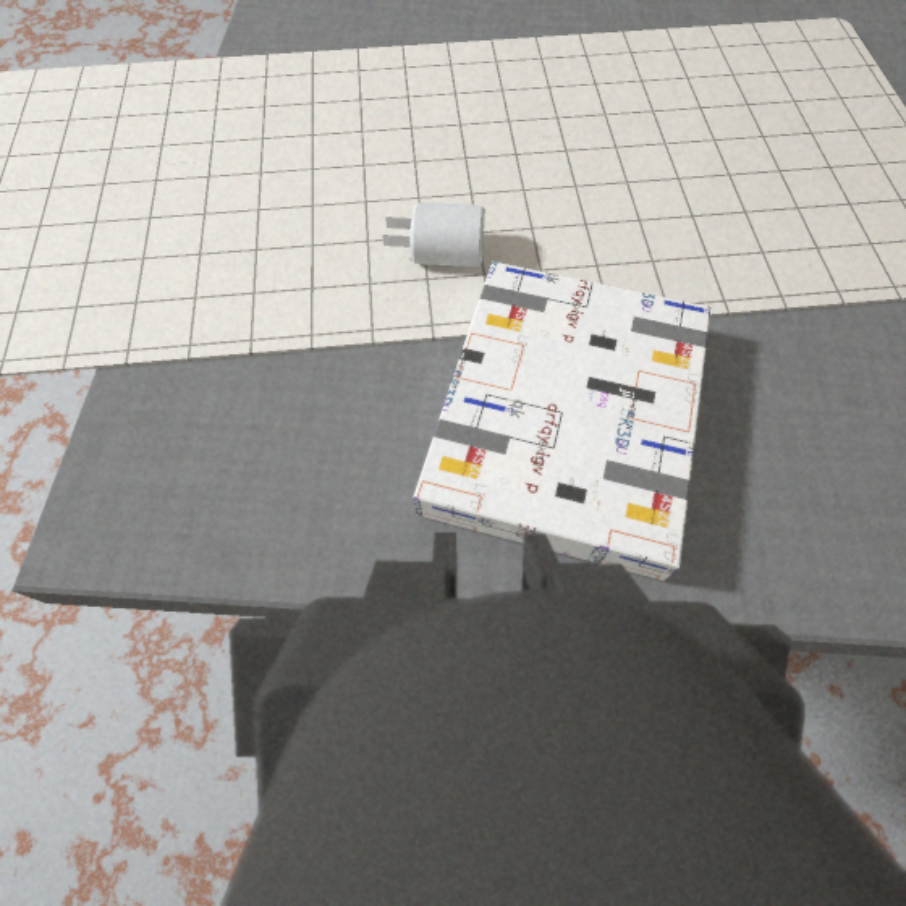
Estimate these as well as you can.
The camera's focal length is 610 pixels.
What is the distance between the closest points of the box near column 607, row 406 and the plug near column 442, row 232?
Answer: 1.1 cm
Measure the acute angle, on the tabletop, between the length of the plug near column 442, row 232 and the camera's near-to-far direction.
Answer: 85°
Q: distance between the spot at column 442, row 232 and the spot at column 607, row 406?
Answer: 12.3 cm
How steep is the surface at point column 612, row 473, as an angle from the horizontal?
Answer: 0°
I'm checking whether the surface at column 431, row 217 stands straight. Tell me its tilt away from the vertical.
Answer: 88°
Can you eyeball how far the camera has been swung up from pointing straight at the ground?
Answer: 26°
